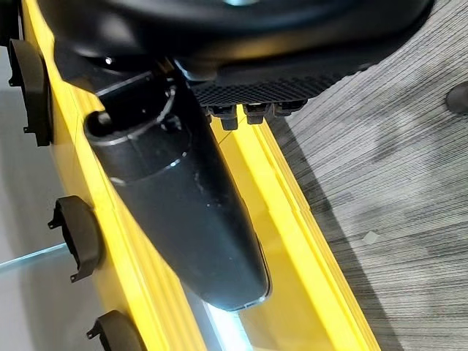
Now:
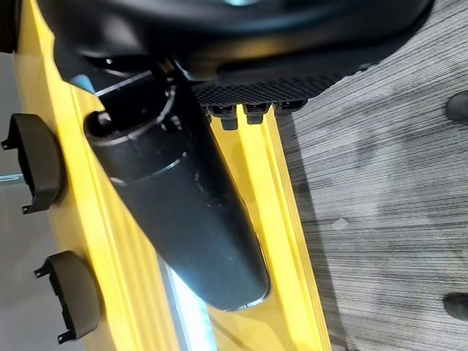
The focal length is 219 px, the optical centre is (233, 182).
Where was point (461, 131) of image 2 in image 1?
out of view
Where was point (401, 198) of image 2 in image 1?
[427, 200]
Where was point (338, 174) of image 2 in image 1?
[356, 186]
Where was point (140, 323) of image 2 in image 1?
out of view
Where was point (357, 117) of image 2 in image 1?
[359, 129]
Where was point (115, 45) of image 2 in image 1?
on the gripper
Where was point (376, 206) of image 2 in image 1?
[404, 212]
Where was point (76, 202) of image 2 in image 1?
[114, 263]
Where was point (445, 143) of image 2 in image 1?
[455, 138]
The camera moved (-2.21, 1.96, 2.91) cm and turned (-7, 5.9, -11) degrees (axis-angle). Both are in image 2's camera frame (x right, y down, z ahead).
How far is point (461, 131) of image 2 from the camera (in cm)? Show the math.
Same point in image 1: out of view, so can't triangulate
Depth ≈ 47.6 cm
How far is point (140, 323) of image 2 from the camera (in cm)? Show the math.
Same point in image 1: out of view, so can't triangulate
Depth ≈ 28.0 cm
